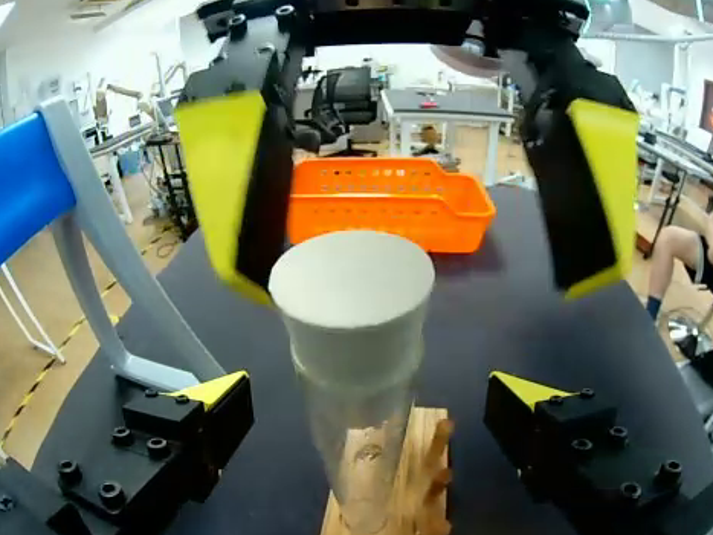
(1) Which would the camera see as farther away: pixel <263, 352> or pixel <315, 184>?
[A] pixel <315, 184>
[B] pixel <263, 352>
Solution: A
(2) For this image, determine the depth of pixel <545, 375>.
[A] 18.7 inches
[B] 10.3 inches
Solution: B
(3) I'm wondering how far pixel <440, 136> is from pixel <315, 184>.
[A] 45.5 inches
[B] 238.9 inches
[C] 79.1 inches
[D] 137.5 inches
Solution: D
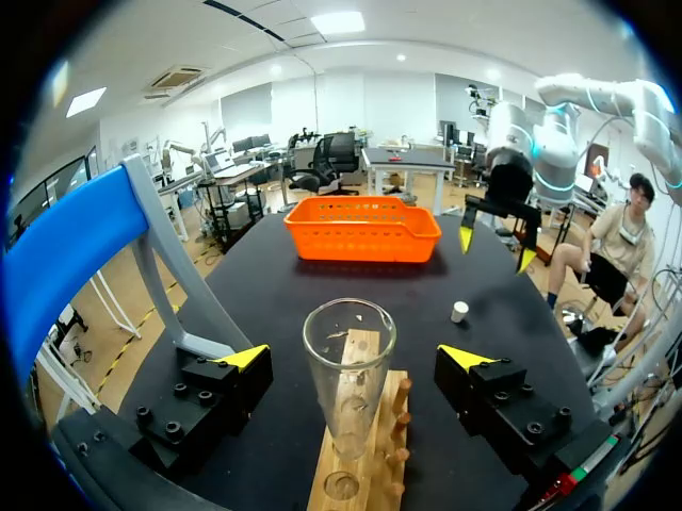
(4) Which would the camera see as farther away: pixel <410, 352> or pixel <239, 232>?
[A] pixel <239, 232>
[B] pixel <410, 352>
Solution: A
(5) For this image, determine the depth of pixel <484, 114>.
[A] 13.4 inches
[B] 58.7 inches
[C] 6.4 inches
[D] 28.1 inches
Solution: B
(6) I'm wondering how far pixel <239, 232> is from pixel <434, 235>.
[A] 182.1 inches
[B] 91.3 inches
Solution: B
